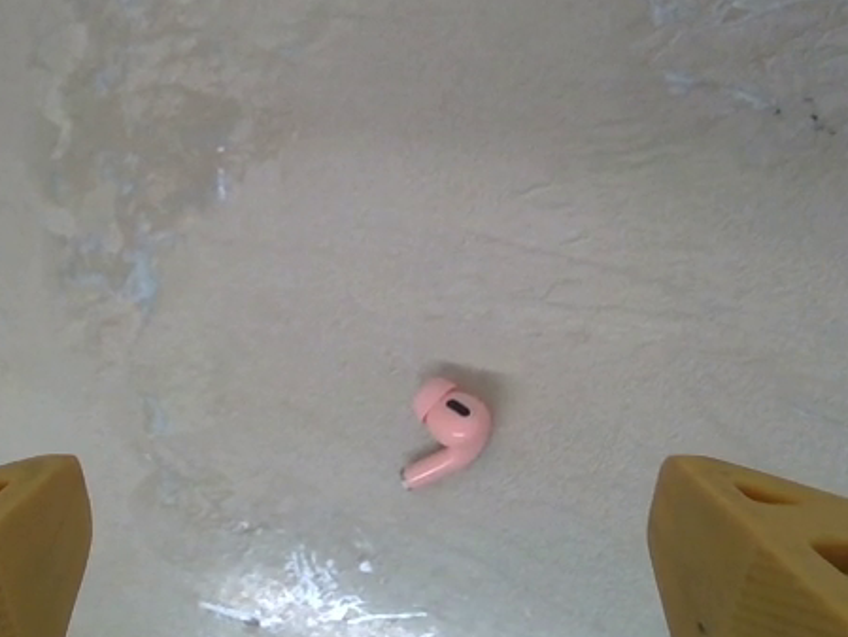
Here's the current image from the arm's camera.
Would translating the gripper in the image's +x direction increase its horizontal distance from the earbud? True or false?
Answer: false
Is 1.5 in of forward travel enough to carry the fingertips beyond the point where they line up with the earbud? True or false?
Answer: false
